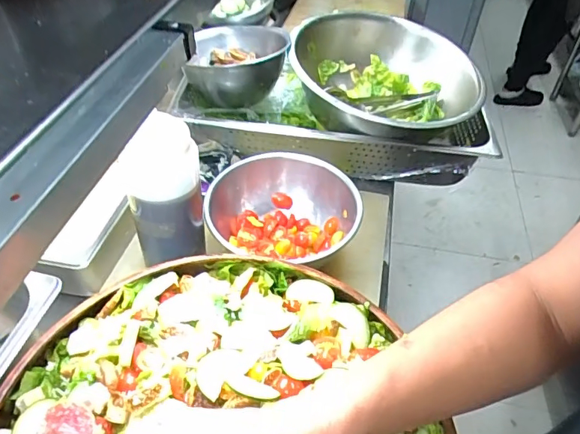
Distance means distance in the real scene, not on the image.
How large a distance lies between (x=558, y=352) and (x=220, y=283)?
12.10 inches

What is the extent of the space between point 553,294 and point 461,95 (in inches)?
25.20

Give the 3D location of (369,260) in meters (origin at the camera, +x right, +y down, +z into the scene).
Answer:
(0.108, 0.060, 0.633)

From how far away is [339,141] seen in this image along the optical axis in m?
0.719

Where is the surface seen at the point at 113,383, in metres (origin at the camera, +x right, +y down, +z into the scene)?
(-0.149, 0.141, 0.393)

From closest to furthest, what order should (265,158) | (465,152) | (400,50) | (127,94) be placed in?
(127,94) → (265,158) → (465,152) → (400,50)

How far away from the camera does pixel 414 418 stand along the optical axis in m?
0.322

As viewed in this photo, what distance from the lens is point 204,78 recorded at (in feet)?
2.363

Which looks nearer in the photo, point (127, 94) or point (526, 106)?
point (127, 94)

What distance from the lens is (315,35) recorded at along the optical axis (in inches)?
32.41

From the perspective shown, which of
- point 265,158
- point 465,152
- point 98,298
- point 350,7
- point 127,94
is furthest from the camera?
point 350,7

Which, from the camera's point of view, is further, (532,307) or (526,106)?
(526,106)

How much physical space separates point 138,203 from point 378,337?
28.0cm

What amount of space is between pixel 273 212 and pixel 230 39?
1.168 ft

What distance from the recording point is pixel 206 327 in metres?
0.427

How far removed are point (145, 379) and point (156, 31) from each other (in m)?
0.273

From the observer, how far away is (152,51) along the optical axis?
0.287 meters

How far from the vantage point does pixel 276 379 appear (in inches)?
15.50

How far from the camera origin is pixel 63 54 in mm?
461

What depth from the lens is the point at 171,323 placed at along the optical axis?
1.413ft

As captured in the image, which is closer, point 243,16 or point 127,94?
point 127,94

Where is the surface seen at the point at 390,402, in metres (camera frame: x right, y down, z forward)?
(0.067, 0.125, 0.312)

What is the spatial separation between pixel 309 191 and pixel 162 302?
11.23 inches
